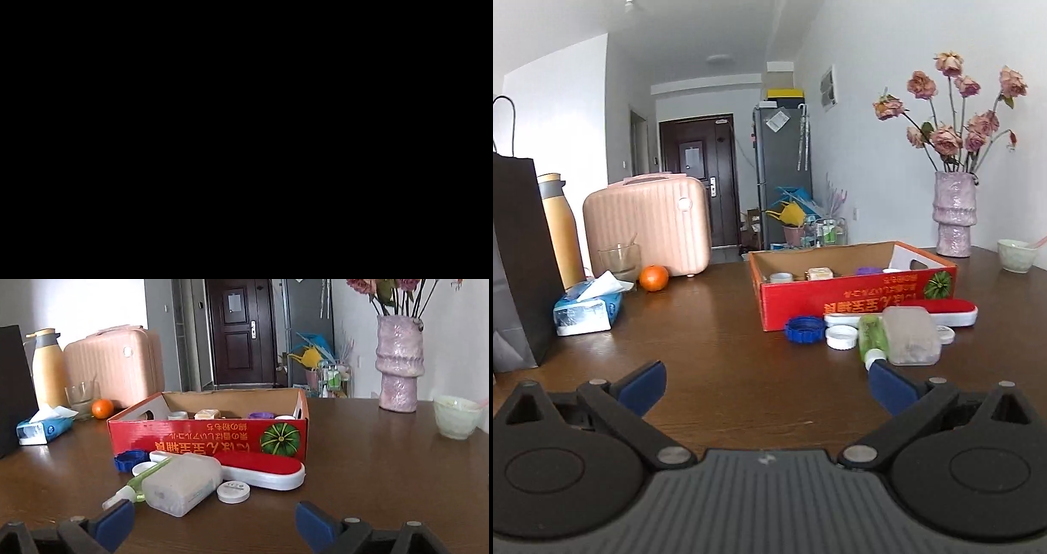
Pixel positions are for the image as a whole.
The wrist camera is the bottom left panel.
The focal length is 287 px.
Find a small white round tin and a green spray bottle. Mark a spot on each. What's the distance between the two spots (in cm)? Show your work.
Small white round tin: pixel (233, 492), depth ≈ 34.1 cm
Green spray bottle: pixel (142, 484), depth ≈ 33.1 cm
Offset across the image ≈ 10.9 cm
Depth offset = 34.1 - 33.1 = 1.0 cm
Total distance = √(offset across the image² + depth offset²) = √(10.9² + 1.0²) = 10.9 cm
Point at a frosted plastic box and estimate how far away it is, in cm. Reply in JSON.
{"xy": [182, 484], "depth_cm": 31.9}
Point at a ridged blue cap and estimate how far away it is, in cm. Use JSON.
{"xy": [127, 459], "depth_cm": 45.4}
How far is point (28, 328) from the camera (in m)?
3.22
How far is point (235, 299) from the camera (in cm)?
458.2
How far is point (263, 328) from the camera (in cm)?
465.0
